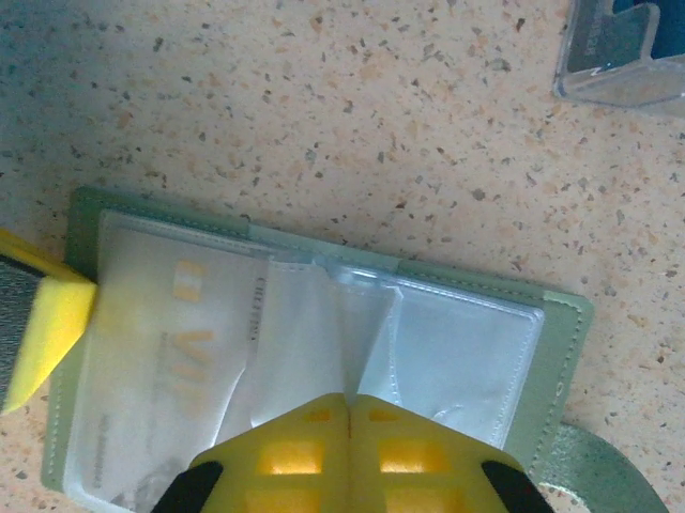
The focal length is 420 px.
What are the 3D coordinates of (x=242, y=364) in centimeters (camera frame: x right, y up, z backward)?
(-3.1, -3.2, -12.7)

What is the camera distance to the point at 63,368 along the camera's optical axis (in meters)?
0.14

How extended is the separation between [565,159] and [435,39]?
0.05m

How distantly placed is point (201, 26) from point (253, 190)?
0.163 feet

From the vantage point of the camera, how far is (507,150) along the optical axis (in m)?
0.12

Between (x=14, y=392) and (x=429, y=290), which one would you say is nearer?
(x=14, y=392)

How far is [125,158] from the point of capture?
5.03 inches

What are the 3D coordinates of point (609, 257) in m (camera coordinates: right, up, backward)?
(0.080, 0.001, -0.125)

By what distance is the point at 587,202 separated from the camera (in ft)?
0.40

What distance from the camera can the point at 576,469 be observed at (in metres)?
0.13

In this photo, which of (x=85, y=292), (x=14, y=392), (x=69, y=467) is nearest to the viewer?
(x=14, y=392)

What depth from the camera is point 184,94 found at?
0.12 m

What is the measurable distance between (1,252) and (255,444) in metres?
0.07

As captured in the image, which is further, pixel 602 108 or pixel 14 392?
pixel 602 108

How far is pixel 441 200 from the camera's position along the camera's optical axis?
0.12 metres

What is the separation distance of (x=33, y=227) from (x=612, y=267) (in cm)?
18.1

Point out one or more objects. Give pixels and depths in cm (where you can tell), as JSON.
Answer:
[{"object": "clear tray", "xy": [615, 63]}, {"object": "loose sleeve", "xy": [310, 331], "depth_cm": 12.4}]

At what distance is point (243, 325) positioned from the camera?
0.13 m
